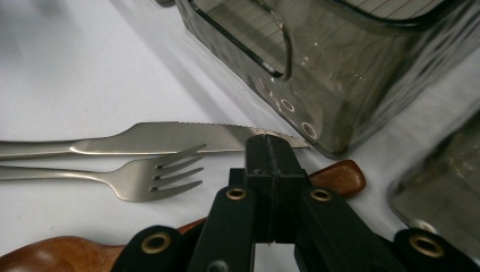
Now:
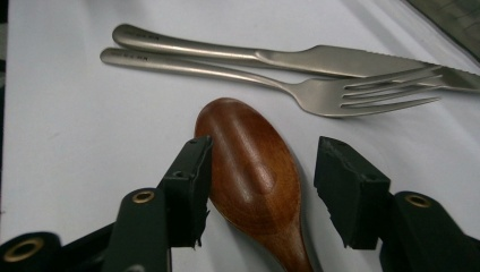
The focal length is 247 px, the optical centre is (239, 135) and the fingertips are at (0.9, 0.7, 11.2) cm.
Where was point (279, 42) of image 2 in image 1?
[104, 125]
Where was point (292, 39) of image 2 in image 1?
[118, 118]
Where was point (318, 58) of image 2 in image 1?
[134, 138]
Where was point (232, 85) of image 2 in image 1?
[54, 184]
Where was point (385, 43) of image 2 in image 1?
[203, 107]
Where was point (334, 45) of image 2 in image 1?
[151, 121]
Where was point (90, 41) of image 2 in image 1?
out of view
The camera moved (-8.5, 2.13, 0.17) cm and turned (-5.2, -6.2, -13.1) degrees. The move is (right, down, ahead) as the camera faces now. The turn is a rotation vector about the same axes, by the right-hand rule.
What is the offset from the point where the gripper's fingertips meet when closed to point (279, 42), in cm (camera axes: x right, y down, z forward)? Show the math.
Same point in image 1: (104, 125)
Lens distortion: small
Without the rotation = (104, 125) rotated by (5.2, 6.2, 13.1) degrees = (143, 77)
Disparity in x = 143 − 279 = -136 px
Pixels from centre = 143 − 239 = -96 px
Depth = (focal length × move right − pixels from centre × move ahead) ÷ disparity = (247 × (-8.5) − (-96) × 0.17) ÷ (-136) = (-2099.5 − (-16.32)) ÷ (-136) = -2083.18 ÷ (-136) = 15.3 cm
Right of the camera = (x − centre x) × depth ÷ focal length = (279 − 239) × 15.3 ÷ 247 = 2.5 cm
Down from the camera = (y − centre y) × depth ÷ focal length = (42 − 135) × 15.3 ÷ 247 = -5.8 cm
From the fingertips = (right, down, depth) − fingertips = (2.5, -5.8, 15.3) − (0.9, 0.7, 11.2) = (1.6, -6.5, 4.1) cm
Between the fingers? no
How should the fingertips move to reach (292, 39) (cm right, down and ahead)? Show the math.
Same point in image 1: (118, 118)
Lens distortion: small
Without the rotation = (118, 118) rotated by (5.2, 6.2, 13.1) degrees = (157, 73)
Disparity in x = 157 − 292 = -135 px
Pixels from centre = 157 − 239 = -82 px
Depth = (focal length × move right − pixels from centre × move ahead) ÷ disparity = (247 × (-8.5) − (-82) × 0.17) ÷ (-135) = (-2099.5 − (-13.94)) ÷ (-135) = -2085.56 ÷ (-135) = 15.4 cm
Right of the camera = (x − centre x) × depth ÷ focal length = (292 − 239) × 15.4 ÷ 247 = 3.3 cm
Down from the camera = (y − centre y) × depth ÷ focal length = (39 − 135) × 15.4 ÷ 247 = -6.0 cm
From the fingertips = (right, down, depth) − fingertips = (3.3, -6.0, 15.4) − (0.9, 0.7, 11.2) = (2.4, -6.7, 4.2) cm
Between the fingers? no
